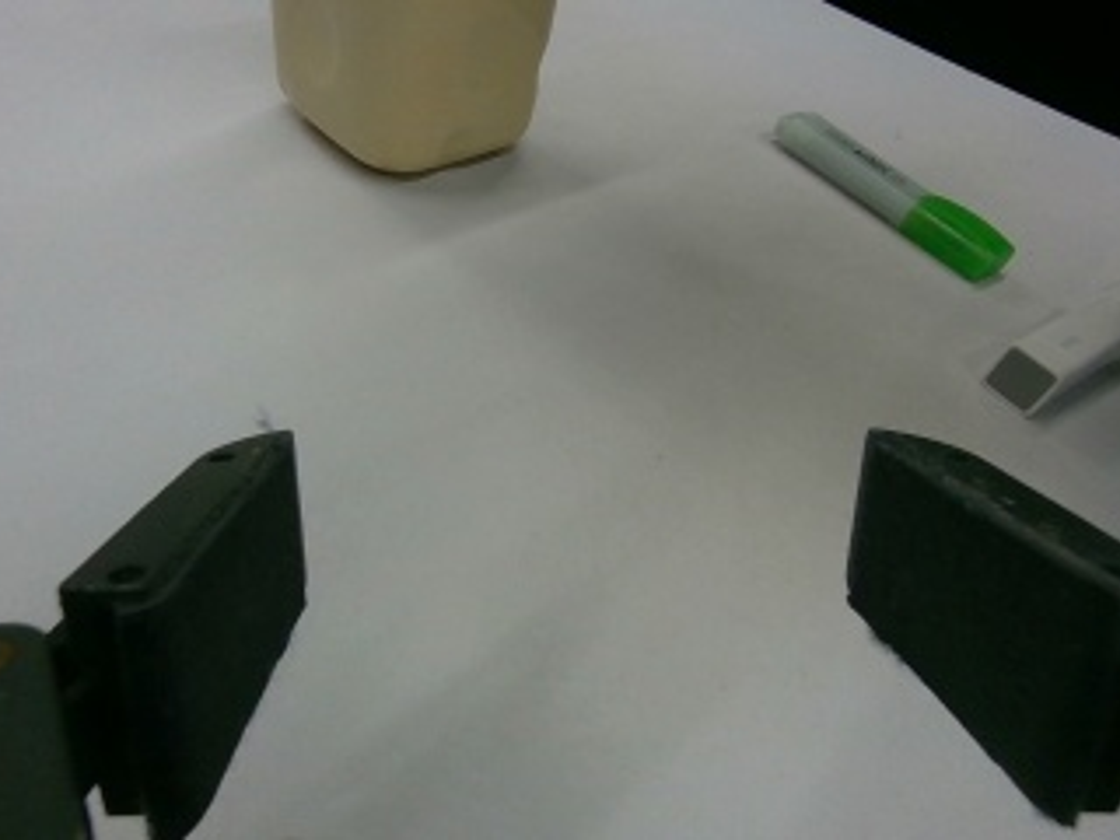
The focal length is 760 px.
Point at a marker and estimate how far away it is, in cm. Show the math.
Position in the image: (929, 218)
Opposite edges: (788, 117), (998, 267)
Size in pixels = √((998 - 788)² + (267 - 117)²) = 258 px
Actual size ≈ 11.9 cm
Distance from the camera = focal length × actual size / size in pixels = 760 × 11.9 / 258 = 35.1 cm
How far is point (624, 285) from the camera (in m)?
0.268
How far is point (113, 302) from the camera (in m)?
0.218
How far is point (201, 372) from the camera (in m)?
0.205
